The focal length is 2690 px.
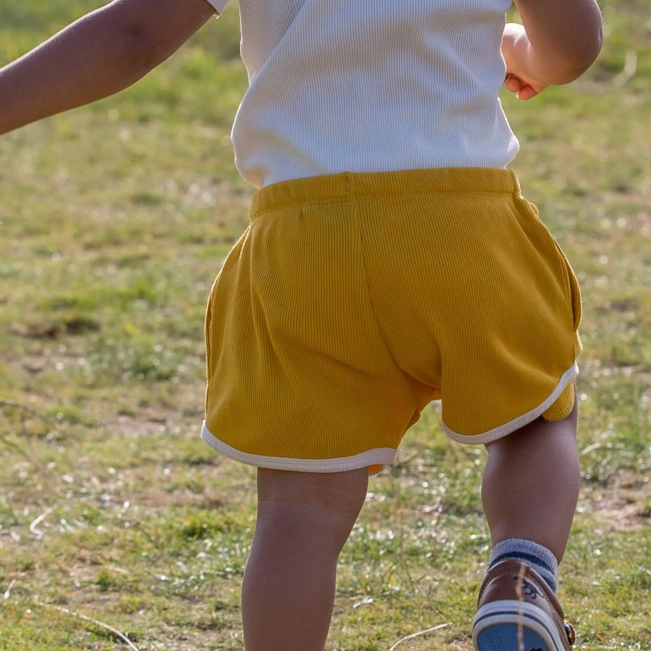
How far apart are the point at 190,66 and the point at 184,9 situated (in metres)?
10.6

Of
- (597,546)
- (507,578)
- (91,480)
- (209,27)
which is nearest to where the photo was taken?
(507,578)

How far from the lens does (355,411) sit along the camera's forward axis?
3.76 metres

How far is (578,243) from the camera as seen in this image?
9840 millimetres

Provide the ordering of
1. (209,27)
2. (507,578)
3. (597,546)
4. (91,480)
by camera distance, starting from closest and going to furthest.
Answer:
(507,578) < (597,546) < (91,480) < (209,27)

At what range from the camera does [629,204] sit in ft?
35.1

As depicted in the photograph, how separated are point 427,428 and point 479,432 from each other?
3088 mm

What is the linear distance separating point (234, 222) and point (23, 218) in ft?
2.80

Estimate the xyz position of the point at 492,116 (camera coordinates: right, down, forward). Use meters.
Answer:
(0.24, -0.30, 3.91)

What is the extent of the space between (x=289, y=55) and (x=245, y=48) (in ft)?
0.81

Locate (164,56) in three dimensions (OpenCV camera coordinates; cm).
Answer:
(-22, -37, 374)

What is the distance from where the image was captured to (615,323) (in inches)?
324

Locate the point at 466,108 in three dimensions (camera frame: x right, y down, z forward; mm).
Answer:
(199, -307, 3804)

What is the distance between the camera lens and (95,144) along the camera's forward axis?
12500mm

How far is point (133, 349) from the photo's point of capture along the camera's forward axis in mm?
8143

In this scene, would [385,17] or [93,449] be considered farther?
[93,449]

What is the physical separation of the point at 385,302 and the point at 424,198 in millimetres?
154

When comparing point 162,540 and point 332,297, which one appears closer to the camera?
point 332,297

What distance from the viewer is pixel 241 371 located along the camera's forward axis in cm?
382

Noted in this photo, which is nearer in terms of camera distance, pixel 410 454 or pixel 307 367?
pixel 307 367

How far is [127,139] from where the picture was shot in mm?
12650

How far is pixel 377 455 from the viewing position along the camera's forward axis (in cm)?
379

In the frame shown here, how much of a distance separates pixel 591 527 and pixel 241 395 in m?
2.08
